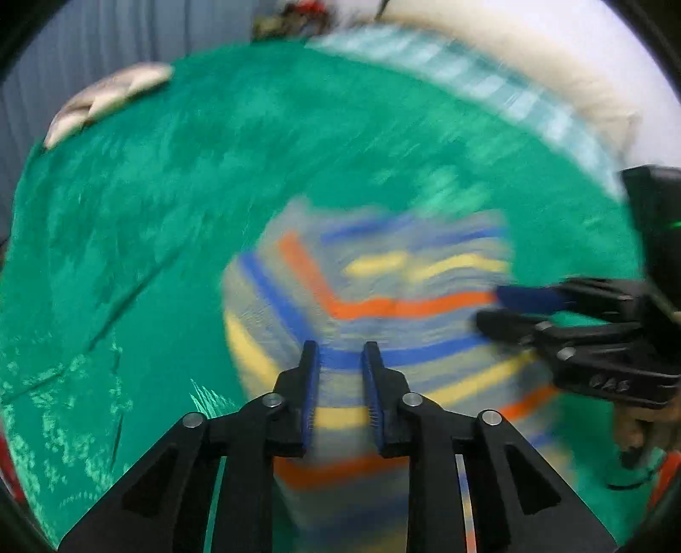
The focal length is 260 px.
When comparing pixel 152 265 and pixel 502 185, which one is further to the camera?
pixel 502 185

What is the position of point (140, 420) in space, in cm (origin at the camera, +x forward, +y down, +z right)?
(10.6, 8.2, -11.5)

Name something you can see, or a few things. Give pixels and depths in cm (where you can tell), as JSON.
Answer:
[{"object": "small striped garment", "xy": [383, 298], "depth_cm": 15.9}, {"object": "cream pillow", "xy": [553, 77]}, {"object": "green bedspread", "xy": [170, 213], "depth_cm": 19.2}, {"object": "pale blue striped textile", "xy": [468, 72]}]

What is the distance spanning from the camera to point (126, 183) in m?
0.209

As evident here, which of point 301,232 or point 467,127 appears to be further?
point 467,127

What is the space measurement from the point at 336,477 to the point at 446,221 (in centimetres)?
21.2

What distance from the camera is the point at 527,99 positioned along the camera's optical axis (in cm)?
71.8

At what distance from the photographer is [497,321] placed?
0.133 meters

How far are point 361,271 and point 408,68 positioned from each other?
3.500 feet

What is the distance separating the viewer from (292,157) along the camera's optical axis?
0.824ft

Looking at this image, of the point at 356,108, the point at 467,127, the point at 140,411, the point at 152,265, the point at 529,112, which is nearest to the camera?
the point at 140,411

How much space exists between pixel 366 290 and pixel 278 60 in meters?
0.816

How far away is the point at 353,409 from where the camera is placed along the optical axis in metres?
0.118

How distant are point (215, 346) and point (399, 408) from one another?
0.367 ft

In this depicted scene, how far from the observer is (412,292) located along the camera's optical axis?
0.533 feet

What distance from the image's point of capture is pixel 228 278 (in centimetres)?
16.2

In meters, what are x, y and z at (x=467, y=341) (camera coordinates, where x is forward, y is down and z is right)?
(0.143, 0.036, 0.080)

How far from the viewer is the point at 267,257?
17.2 centimetres
